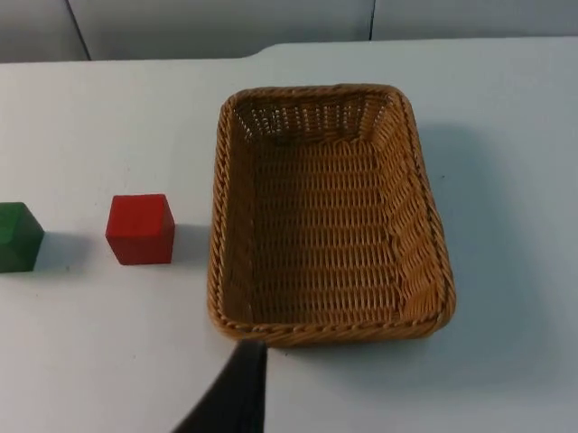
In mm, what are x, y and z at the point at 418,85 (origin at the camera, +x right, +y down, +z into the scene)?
(162, -183, 688)

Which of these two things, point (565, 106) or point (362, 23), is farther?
point (362, 23)

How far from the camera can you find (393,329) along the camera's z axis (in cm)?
42.0

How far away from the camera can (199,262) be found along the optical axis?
541mm

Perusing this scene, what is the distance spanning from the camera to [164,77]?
2.334 ft

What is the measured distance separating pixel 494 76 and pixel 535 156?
139mm

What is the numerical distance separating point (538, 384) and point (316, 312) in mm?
192

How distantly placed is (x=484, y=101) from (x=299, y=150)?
237 mm

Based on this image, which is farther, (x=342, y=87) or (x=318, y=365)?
(x=342, y=87)

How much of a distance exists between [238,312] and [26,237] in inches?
8.88

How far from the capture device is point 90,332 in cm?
50.1

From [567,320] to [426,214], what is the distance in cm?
15.7

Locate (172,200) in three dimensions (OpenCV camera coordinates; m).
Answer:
(-0.124, -0.034, 0.589)

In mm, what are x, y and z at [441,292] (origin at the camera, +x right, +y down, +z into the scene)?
(121, 48, 437)

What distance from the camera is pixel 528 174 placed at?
0.595 m

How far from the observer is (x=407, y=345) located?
48.3 cm

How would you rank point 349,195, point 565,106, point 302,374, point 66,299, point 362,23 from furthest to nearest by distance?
1. point 362,23
2. point 565,106
3. point 349,195
4. point 66,299
5. point 302,374

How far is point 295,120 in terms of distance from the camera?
0.608 metres

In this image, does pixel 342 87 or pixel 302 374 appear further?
pixel 342 87

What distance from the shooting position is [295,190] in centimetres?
58.1

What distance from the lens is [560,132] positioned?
63.0cm

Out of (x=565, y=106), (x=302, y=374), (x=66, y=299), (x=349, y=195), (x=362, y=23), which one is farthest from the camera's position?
(x=362, y=23)

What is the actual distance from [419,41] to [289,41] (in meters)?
0.179
